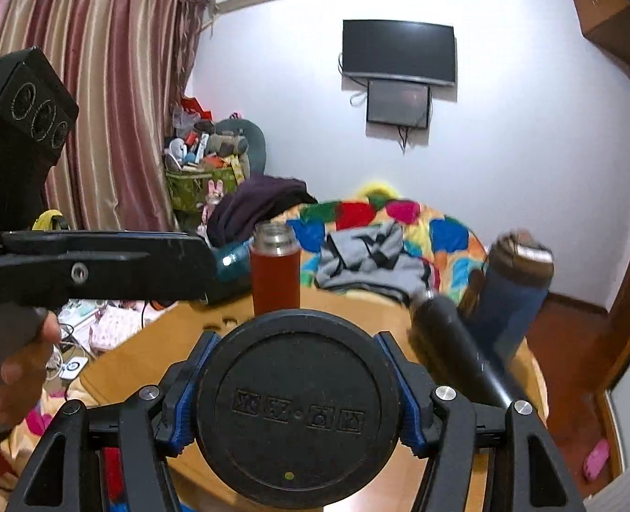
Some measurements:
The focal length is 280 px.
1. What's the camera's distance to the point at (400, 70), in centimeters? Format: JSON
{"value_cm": 145.4}
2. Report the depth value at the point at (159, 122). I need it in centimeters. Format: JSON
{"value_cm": 179.6}
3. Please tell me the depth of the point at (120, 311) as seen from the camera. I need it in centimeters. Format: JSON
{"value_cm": 60.2}
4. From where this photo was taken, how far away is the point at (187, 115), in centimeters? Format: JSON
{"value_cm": 195.2}
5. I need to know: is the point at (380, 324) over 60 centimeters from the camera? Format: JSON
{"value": false}
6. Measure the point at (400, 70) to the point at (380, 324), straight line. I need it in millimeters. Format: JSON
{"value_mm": 1721}
